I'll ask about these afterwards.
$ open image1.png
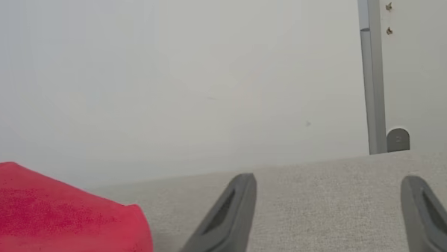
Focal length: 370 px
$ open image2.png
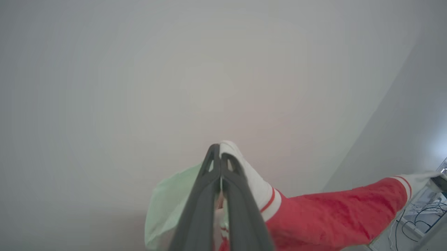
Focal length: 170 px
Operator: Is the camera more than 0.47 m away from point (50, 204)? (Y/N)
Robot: N
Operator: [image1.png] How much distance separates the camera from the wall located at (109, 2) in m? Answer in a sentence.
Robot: I'd estimate 0.612 m.
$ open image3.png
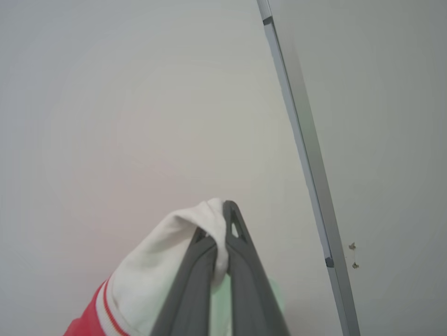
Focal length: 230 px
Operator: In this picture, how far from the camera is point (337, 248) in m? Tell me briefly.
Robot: About 0.393 m from the camera.
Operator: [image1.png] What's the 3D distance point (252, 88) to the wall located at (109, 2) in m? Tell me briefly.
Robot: Roughly 0.248 m.
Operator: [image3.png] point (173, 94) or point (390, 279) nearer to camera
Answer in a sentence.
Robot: That would be point (173, 94).
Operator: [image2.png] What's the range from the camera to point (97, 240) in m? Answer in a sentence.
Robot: It's 0.343 m away.
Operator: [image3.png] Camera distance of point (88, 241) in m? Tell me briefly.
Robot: Somewhere near 0.351 m.
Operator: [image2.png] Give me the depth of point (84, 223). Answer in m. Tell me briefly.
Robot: 0.321 m, roughly.
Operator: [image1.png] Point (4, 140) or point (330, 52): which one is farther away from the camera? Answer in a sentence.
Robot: Point (4, 140) is deeper.
